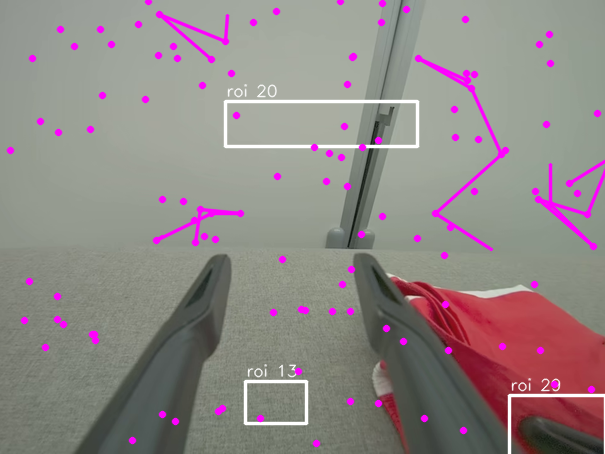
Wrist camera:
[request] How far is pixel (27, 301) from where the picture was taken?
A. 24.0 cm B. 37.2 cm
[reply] A
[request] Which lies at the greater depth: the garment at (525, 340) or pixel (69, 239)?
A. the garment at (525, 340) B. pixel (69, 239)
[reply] B
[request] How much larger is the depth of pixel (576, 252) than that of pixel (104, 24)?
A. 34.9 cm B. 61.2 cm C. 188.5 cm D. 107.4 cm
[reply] A
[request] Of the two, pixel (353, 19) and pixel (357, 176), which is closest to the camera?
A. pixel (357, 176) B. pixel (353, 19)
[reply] B
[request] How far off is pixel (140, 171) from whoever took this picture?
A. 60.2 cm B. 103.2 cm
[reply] A
